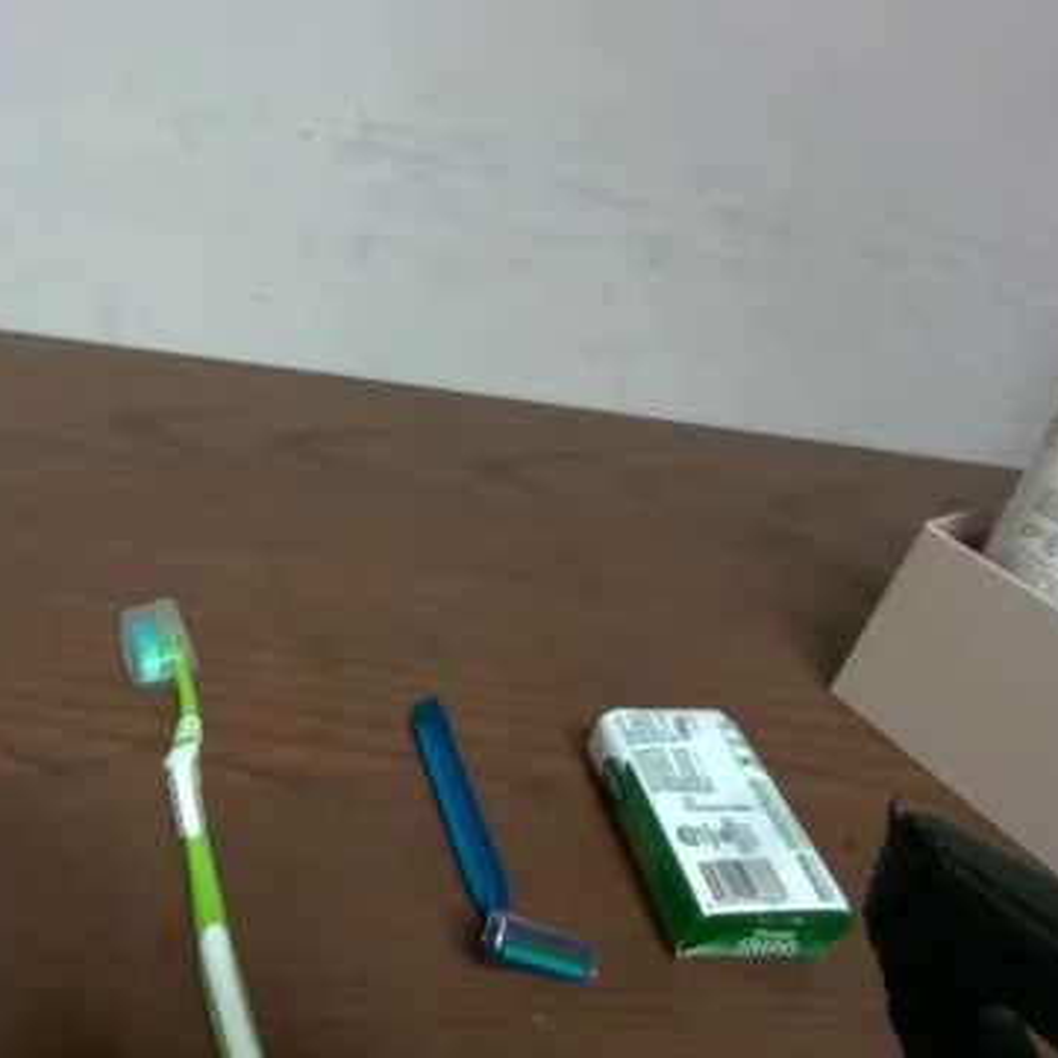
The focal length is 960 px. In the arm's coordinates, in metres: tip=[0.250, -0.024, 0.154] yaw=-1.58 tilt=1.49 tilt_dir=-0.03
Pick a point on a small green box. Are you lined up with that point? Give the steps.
Small green box: at (739, 883)
Where the gripper would land if lowered straight down: below the image
Error right in the image ≈ 0.139 m
Error up in the image ≈ 0.127 m
Image right, in the arm's axes = (cos(yaw), sin(yaw)) = (cos(-1.58), sin(-1.58)) = (-0.009, -1.000)
Image up, in the arm's axes = (-sin(yaw), cos(yaw)) = (1.000, -0.009)
Move = error right × image right + error up × image up = 0.139 × (-0.009, -1.000) + 0.127 × (1.000, -0.009) = (0.126, -0.140) m
Goal = tip + move = (0.250, -0.024) + (0.126, -0.140) = (0.376, -0.164) m
Length of the move = √(0.126² + (-0.140)²) = 0.188 m
Lined up (within 0.02 m)? 0.188 ≥ 0.02, so no
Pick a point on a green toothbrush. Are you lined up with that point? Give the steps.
Green toothbrush: at (160, 650)
Where the gripper would land if lowered straight down: below the image
Error right in the image ≈ -0.052 m
Error up in the image ≈ 0.210 m
Image right, in the arm's axes = (cos(yaw), sin(yaw)) = (cos(-1.58), sin(-1.58)) = (-0.009, -1.000)
Image up, in the arm's axes = (-sin(yaw), cos(yaw)) = (1.000, -0.009)
Move = error right × image right + error up × image up = -0.052 × (-0.009, -1.000) + 0.210 × (1.000, -0.009) = (0.210, 0.050) m
Goal = tip + move = (0.250, -0.024) + (0.210, 0.050) = (0.460, 0.026) m
Length of the move = √(0.210² + 0.050²) = 0.216 m
Lined up (within 0.02 m)? 0.216 ≥ 0.02, so no
